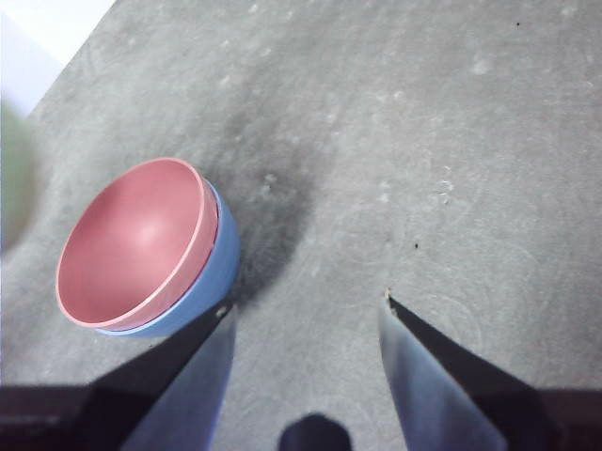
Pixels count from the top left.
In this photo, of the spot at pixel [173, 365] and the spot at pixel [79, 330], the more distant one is the spot at pixel [79, 330].
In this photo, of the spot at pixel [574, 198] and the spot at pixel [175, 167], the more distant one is the spot at pixel [175, 167].
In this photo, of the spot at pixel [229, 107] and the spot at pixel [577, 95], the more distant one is the spot at pixel [229, 107].
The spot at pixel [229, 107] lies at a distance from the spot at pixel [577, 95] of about 14.2 inches.
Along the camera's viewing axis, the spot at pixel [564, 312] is 10.4 inches out.
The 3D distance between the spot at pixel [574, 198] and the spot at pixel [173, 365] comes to 11.8 inches.
